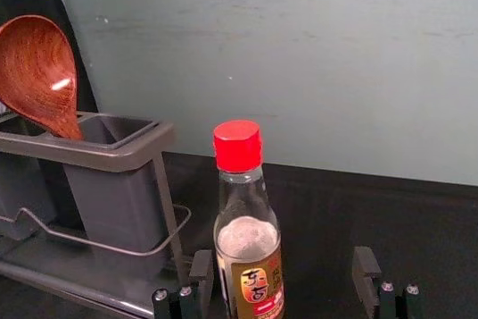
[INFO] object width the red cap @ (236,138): 0.030 metres
